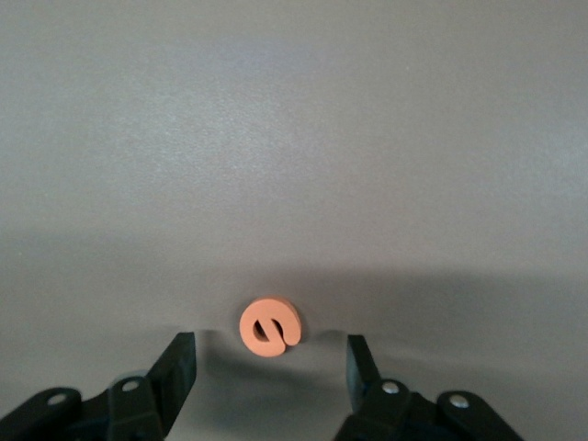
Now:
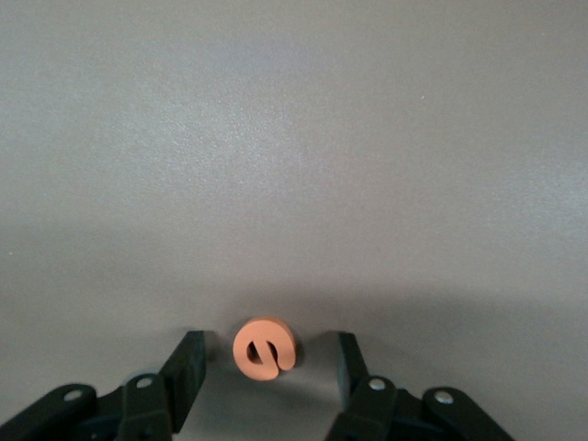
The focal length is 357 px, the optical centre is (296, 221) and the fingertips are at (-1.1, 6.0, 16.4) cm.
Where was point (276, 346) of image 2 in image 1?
[281, 323]
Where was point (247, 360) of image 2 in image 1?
[253, 338]
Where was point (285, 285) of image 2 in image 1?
[286, 264]
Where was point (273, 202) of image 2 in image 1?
[268, 185]
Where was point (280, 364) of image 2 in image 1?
[286, 340]
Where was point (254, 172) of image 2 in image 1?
[247, 156]
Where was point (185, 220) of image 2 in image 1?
[183, 208]
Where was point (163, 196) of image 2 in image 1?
[161, 186]
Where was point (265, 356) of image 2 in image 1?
[271, 333]
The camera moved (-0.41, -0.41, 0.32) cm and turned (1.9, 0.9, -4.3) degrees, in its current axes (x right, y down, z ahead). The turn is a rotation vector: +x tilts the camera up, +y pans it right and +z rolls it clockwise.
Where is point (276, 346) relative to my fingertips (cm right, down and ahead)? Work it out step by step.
Same point in image 1: (281, 323)
Lens distortion: small
With the camera's turn undone = (281, 323) rotated by (-1.9, -0.9, 4.3) degrees = (267, 334)
Parallax in y = 334 − 346 = -12 px
Pixels from centre = 334 − 221 = 113 px
Depth = (focal length × move down − pixels from centre × move ahead) / parallax = (357 × (-0.41) − 113 × 0.32) / (-12) = (-146.37 − 36.16) / (-12) = -182.53 / (-12) = 15.2 cm
Right of the camera = (x − centre x) × depth / focal length = (276 − 296) × 15.2 / 357 = -0.9 cm
Down from the camera = (y − centre y) × depth / focal length = (346 − 221) × 15.2 / 357 = 5.3 cm
From the fingertips = (right, down, depth) − fingertips = (-0.9, 5.3, 15.2) − (-1.1, 6.0, 16.4) = (0.2, -0.7, -1.2) cm
Between the fingers? yes
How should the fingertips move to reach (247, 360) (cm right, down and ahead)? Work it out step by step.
Same point in image 1: (253, 338)
Lens distortion: small, but the point shifts too little to triangulate reliably
Estimated depth ≈ 15.1 cm
Right of the camera = (x − centre x) × depth / focal length = (247 − 296) × 15.1 / 357 = -2.1 cm
Down from the camera = (y − centre y) × depth / focal length = (360 − 221) × 15.1 / 357 = 5.9 cm
From the fingertips = (right, down, depth) − fingertips = (-2.1, 5.9, 15.1) − (-1.1, 6.0, 16.4) = (-1.0, -0.1, -1.3) cm
Between the fingers? yes
